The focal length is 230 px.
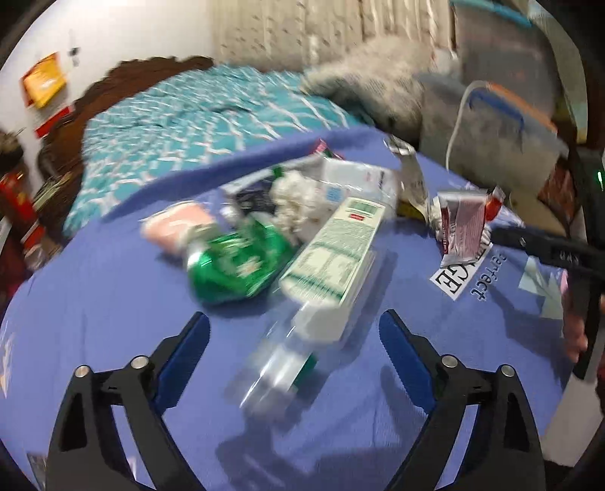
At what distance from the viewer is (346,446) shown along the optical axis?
0.123 metres

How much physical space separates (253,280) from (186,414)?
134mm

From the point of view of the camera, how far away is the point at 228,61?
1554 millimetres

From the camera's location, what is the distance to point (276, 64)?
51.98 inches

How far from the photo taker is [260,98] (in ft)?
2.834

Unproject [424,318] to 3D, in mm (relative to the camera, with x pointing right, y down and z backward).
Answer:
(120, 61, -188)

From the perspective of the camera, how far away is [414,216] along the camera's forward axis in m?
0.271

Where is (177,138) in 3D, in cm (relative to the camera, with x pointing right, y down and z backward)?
(-42.5, -41.0, -67.0)

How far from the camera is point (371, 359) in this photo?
6.70 inches

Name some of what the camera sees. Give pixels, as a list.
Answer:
- clear plastic bottle (302, 317)
- blue tablecloth (94, 302)

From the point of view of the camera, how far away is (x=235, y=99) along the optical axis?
86.2cm

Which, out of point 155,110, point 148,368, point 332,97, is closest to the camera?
point 148,368

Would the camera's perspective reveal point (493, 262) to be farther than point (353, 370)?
Yes

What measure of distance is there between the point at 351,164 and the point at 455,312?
203 millimetres

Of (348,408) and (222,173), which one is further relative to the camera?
(222,173)

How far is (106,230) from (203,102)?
0.976m

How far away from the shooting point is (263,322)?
202mm

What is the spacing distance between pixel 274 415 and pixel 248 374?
4.1 cm
